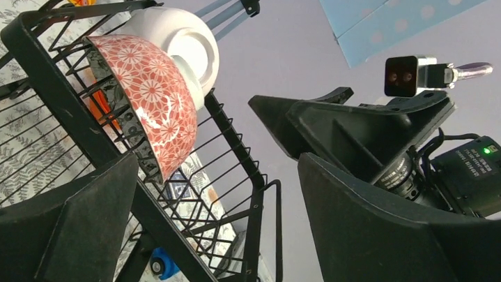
Operator: how far away is the pink-patterned bowl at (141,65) from the camera in this shot
A rough figure will do.
Robot: approx. 18 cm
Operator: Estimate the left/right move needed to align the gripper with the pink-patterned bowl. A rough figure will do.
Robot: left 5 cm
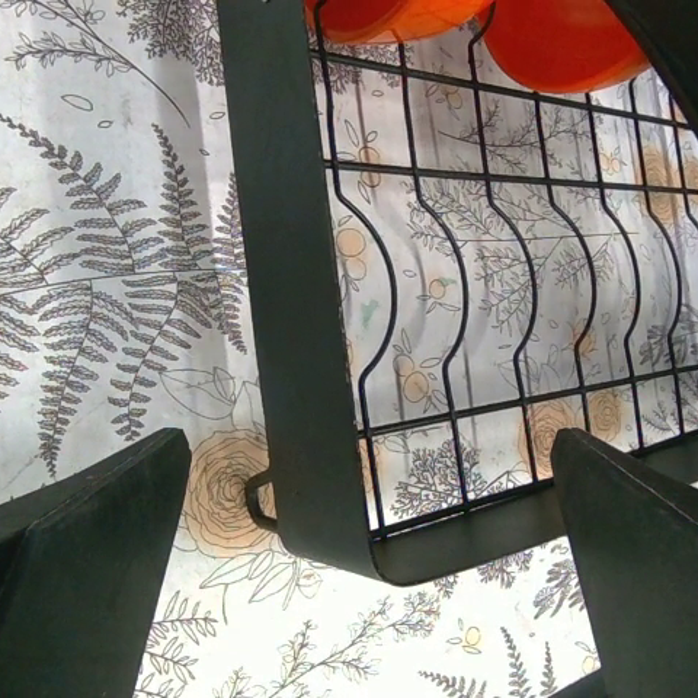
Operator: how far away is the orange bowl at (562,44) from the camera in this shot
A rough figure will do.
Robot: approx. 22 cm
Operator: Estimate the left/right move needed to align the gripper with the orange bowl at (562,44). A rough figure will do.
Robot: right 7 cm
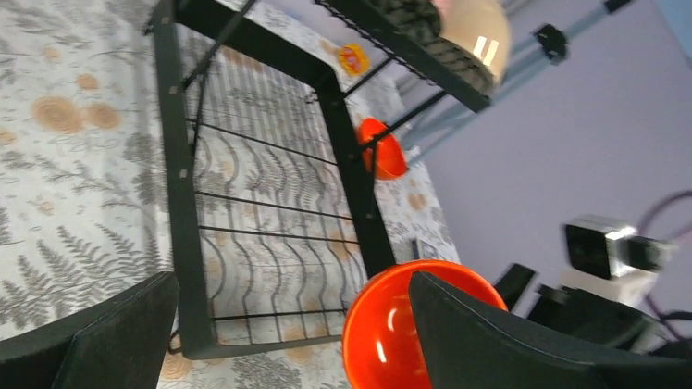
Operator: how far away is the orange bowl at (382,350) from the camera in this shot
A rough figure will do.
Robot: approx. 27 cm
Operator: Estimate the left/right move needed to align the gripper with the orange bowl at (382,350). A rough figure will do.
Robot: right 6 cm
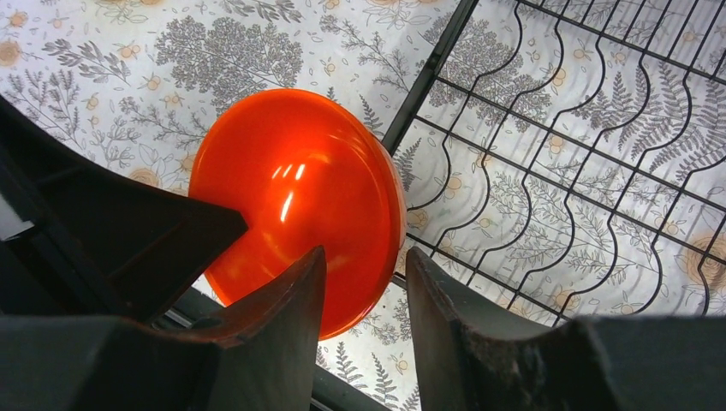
Operator: how far away is the orange bowl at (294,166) from the camera in this shot
A rough figure will do.
Robot: approx. 19 cm
Operator: Estimate the left/right move needed to align the gripper with the orange bowl. A rough figure will do.
Robot: left 4 cm
